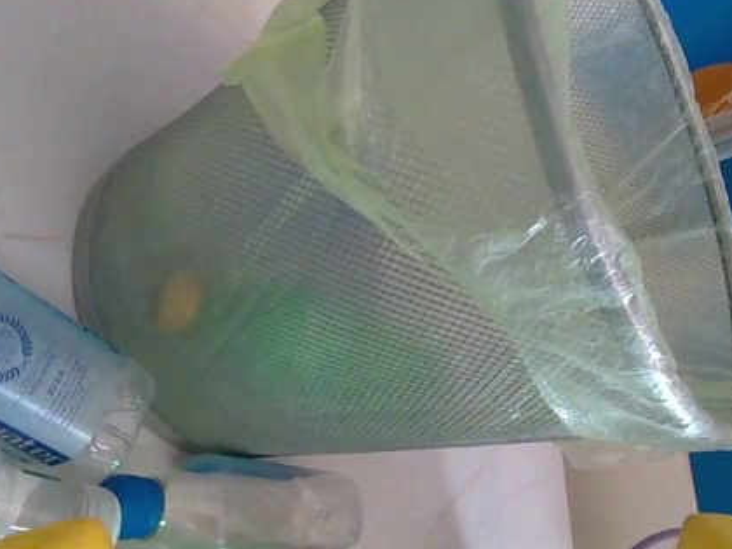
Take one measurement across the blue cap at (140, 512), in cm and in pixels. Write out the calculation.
Real size: about 3.1 cm
Opposite edges: (128, 474), (149, 537)
Size in the image = sqrt((149 - 128)^2 + (537 - 474)^2) = 66 px
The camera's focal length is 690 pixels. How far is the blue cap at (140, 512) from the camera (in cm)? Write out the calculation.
Depth = focal length * real size / size in the image = 690 * 3.1 / 66 = 32.4 cm
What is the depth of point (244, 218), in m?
0.286
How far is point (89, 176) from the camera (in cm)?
39.1
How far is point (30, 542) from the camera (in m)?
0.083
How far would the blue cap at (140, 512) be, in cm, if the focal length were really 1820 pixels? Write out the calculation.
Depth = focal length * real size / size in the image = 1820 * 3.1 / 66 = 85.5 cm
